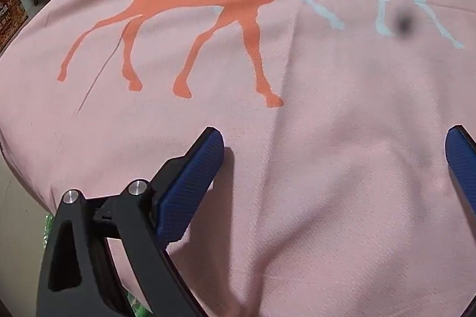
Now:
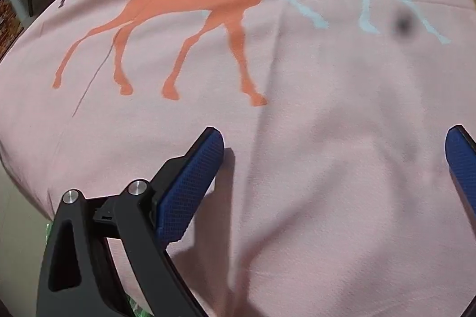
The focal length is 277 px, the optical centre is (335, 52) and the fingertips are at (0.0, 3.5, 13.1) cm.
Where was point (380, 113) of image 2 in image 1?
[396, 117]
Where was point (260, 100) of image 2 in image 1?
[275, 101]
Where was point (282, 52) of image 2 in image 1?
[298, 52]
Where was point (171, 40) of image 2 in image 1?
[182, 36]
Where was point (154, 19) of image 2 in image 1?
[165, 14]
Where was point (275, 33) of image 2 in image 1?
[290, 32]
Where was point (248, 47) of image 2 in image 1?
[262, 46]
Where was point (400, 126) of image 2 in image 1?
[416, 132]
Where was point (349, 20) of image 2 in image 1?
[364, 21]
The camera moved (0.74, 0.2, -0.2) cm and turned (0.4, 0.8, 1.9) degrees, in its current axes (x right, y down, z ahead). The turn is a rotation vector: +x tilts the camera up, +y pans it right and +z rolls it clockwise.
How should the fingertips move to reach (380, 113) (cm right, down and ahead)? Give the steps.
Same point in image 1: (396, 117)
Lens distortion: too large to triangulate
Estimated depth: about 13.7 cm
Right of the camera = (x - centre x) * depth / focal length = (380 - 335) * 13.7 / 277 = 2.2 cm
Down from the camera = (y - centre y) * depth / focal length = (113 - 52) * 13.7 / 277 = 3.0 cm
From the fingertips = (right, down, depth) - fingertips = (2.2, 3.0, 13.7) - (0.0, 3.5, 13.1) = (2.2, -0.5, 0.6) cm
Is that point where the fingertips would close? maybe
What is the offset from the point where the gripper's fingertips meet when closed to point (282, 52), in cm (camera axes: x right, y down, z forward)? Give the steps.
Same point in image 1: (298, 52)
Lens distortion: too large to triangulate
Estimated depth: about 16.3 cm
Right of the camera = (x - centre x) * depth / focal length = (282 - 335) * 16.3 / 277 = -3.1 cm
Down from the camera = (y - centre y) * depth / focal length = (52 - 52) * 16.3 / 277 = 0.0 cm
From the fingertips = (right, down, depth) - fingertips = (-3.1, 0.0, 16.3) - (0.0, 3.5, 13.1) = (-3.1, -3.5, 3.2) cm
Is that point where the fingertips would close? no
